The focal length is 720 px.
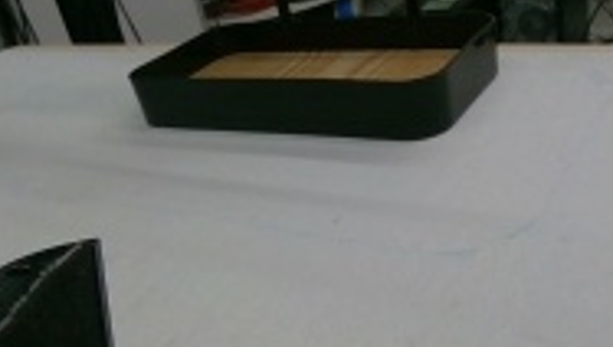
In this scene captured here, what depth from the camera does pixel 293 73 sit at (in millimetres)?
434

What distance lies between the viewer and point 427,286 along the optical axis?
0.233 meters

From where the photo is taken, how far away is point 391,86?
0.330 m

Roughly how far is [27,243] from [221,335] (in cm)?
13.7

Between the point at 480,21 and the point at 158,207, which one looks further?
the point at 480,21

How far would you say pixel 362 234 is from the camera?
27.2 centimetres

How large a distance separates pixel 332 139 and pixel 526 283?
0.156 meters

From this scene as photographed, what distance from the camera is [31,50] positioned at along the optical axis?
69.7 centimetres

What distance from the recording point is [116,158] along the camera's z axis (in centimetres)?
39.6

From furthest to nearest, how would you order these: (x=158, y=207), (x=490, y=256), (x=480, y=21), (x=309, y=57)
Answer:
(x=309, y=57) > (x=480, y=21) > (x=158, y=207) > (x=490, y=256)

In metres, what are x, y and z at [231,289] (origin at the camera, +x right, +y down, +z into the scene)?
(-0.027, 0.042, 0.256)

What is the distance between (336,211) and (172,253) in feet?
0.225

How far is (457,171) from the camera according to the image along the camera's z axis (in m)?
0.300

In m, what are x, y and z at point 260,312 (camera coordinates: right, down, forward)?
(-0.015, 0.047, 0.239)

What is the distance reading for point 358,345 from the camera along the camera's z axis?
213mm

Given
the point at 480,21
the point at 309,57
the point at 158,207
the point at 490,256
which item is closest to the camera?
the point at 490,256

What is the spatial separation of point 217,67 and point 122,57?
15.6 cm

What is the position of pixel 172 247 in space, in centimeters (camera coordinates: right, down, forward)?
(-5.5, 3.1, 29.3)

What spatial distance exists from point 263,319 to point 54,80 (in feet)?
1.334

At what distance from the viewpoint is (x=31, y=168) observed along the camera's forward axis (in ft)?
1.348

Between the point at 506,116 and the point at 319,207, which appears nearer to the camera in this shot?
the point at 319,207

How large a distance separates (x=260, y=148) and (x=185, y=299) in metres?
0.125
